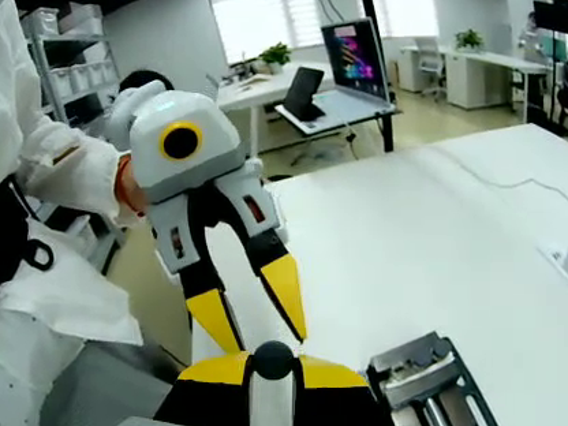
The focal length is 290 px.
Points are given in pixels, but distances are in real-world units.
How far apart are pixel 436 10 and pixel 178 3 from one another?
157.44 inches

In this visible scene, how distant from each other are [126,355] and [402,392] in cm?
29.7

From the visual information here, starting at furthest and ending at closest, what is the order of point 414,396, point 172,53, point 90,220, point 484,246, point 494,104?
1. point 172,53
2. point 494,104
3. point 90,220
4. point 484,246
5. point 414,396

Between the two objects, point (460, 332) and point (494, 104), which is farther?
point (494, 104)

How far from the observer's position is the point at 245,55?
3.743 m

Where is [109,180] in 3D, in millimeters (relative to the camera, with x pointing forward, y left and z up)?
(250, 172, 33)

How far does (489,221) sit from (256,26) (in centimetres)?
421.9

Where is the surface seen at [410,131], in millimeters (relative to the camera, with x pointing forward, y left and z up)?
(2561, -1234, 784)

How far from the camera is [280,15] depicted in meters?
3.534

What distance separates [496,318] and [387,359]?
180 millimetres

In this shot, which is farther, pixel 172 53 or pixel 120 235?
pixel 172 53

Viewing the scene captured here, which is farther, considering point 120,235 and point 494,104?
point 494,104

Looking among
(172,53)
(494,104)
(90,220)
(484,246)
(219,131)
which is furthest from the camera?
(172,53)

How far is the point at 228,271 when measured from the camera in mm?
478

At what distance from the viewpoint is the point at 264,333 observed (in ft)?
1.185

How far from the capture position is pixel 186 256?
0.171 meters

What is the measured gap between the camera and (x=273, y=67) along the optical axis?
109.89 inches

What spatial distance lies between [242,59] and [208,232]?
12.849 feet

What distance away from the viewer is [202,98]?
0.546ft

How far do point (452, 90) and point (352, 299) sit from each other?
11.875ft

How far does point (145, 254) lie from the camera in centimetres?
182.0

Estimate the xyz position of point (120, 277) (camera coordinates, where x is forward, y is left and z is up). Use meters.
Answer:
(1.646, 1.057, -0.425)

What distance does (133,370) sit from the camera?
260 mm
